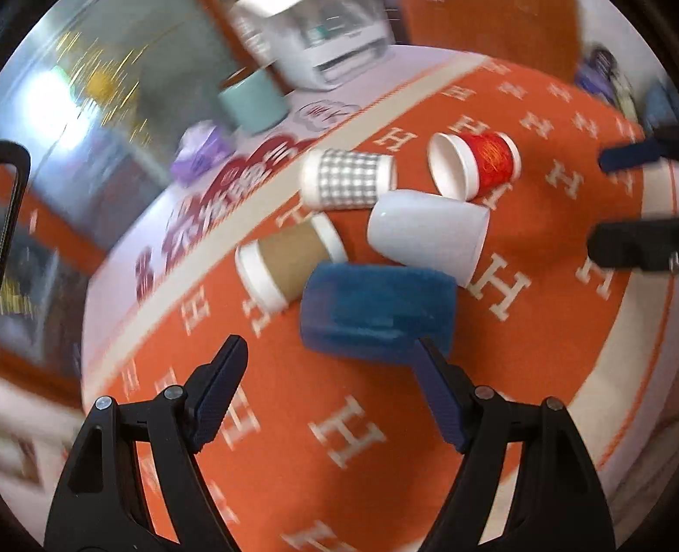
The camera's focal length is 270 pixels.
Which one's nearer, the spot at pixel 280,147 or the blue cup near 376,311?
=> blue cup near 376,311
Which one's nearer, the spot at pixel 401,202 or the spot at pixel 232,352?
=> spot at pixel 232,352
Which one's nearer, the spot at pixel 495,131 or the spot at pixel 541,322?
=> spot at pixel 541,322
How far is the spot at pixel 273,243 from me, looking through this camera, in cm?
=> 21.9
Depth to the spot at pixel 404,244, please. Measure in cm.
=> 20.1
